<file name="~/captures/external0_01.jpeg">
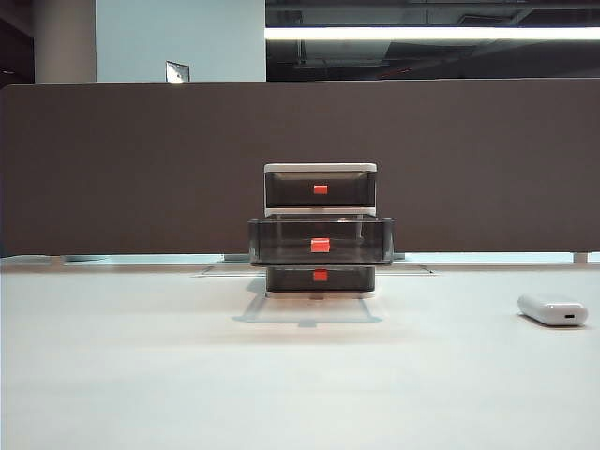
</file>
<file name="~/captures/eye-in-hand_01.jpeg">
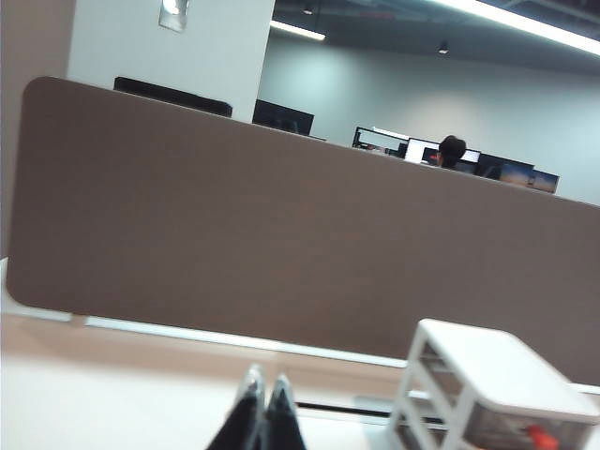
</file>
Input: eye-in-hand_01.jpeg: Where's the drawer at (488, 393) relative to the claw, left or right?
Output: right
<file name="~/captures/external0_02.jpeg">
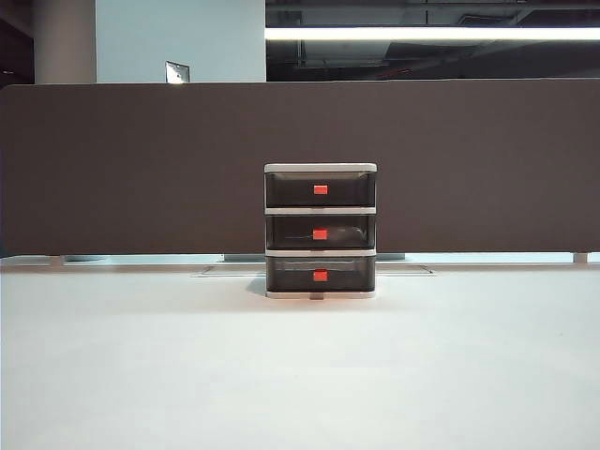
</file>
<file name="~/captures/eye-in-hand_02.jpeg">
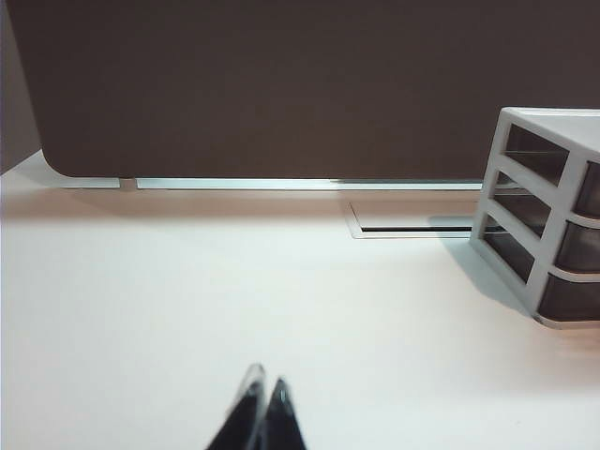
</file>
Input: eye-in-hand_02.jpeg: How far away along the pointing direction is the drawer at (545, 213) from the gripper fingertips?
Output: 11.1 inches
